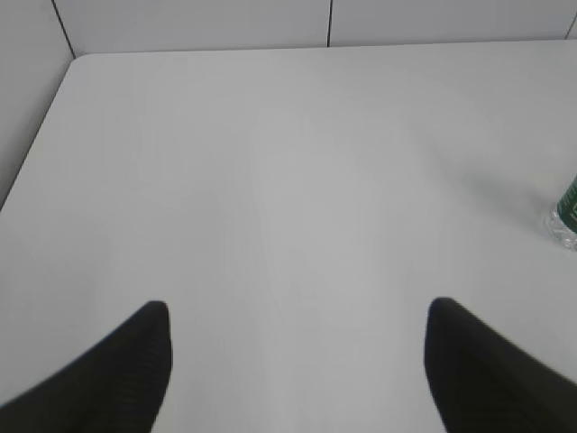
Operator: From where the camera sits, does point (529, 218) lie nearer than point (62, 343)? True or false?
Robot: False
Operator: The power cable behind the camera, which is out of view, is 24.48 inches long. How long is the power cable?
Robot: The power cable is 24.48 inches long.
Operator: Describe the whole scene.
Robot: A mostly bare white surface fills the view, with thin dark seams along its far and left edges. Two dark, blurry gripper fingers reach in from the bottom corners. Part of a green and clear object is cut off by the right edge.
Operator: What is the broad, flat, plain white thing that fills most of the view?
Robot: It is a flat white surface, like a tabletop or panel.
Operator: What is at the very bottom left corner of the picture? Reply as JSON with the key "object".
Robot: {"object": "gripper finger"}
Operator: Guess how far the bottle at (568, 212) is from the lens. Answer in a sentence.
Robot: The camera's distance to the bottle at (568, 212) comes out to 460 mm.
